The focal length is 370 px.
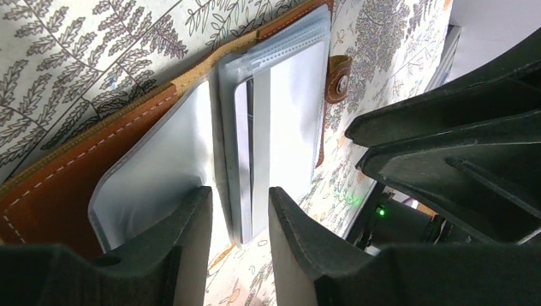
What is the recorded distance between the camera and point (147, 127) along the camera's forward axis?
10.4 cm

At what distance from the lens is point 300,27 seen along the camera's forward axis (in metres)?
0.148

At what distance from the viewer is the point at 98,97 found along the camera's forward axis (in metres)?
0.095

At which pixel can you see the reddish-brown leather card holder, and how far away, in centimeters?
(52, 199), 8.6 centimeters

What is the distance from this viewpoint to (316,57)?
0.160 meters

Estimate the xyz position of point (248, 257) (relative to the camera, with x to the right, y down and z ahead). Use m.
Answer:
(-0.013, 0.062, 0.219)

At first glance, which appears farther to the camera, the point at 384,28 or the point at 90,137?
the point at 384,28

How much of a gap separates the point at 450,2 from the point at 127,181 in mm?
454

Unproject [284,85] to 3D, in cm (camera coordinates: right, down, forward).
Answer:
(0.5, -2.7, 14.7)

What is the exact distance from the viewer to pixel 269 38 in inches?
5.43

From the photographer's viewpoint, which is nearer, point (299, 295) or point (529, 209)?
point (299, 295)

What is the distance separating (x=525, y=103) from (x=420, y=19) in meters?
0.199

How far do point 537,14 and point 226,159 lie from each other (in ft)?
1.755

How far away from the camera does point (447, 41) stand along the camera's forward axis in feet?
1.774

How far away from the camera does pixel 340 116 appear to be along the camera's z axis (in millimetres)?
261

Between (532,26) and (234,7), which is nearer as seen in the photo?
(234,7)

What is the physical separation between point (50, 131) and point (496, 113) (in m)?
0.188

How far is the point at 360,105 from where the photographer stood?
29.0 centimetres
